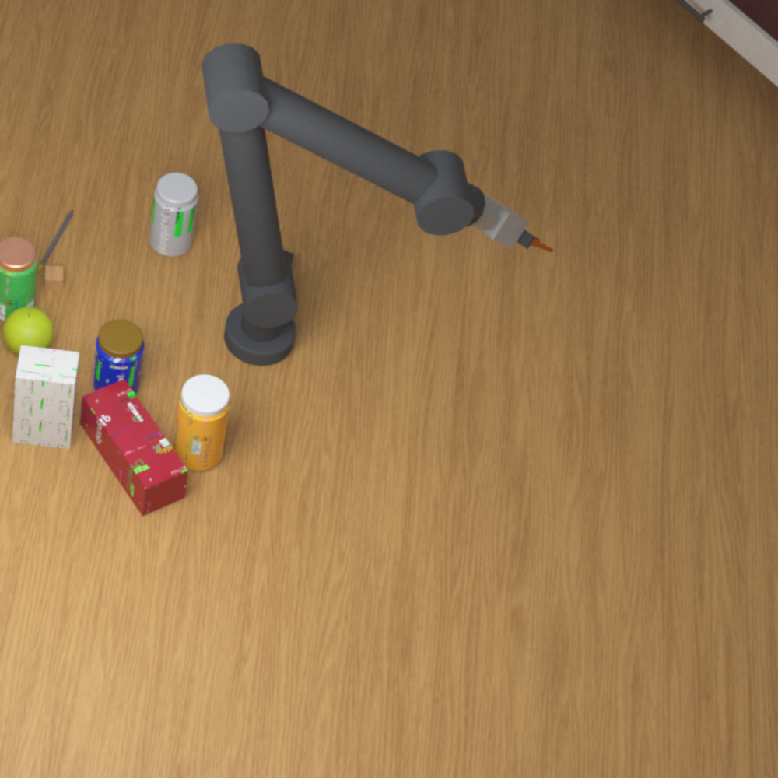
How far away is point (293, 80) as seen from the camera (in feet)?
13.99

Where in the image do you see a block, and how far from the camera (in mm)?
(54,278), 3879 mm

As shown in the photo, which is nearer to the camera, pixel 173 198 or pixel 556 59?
pixel 173 198

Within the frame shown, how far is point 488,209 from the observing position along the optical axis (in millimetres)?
3651

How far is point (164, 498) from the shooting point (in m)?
3.66

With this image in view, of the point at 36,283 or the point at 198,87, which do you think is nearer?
the point at 36,283

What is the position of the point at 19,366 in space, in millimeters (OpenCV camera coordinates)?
(-537, -32, 3596)

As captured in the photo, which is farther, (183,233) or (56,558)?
(183,233)

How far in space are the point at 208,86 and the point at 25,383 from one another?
20.73 inches

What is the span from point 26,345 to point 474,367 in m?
0.71

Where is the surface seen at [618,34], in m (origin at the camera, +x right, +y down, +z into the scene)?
(0.413, -0.638, 4.455)

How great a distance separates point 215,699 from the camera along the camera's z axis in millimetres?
3490

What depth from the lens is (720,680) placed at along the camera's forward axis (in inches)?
143.11

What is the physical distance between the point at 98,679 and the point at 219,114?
2.654ft

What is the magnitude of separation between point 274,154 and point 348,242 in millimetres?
221

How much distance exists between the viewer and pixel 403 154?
3.54 m

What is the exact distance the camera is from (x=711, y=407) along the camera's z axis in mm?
3953

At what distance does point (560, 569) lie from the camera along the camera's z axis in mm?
3715
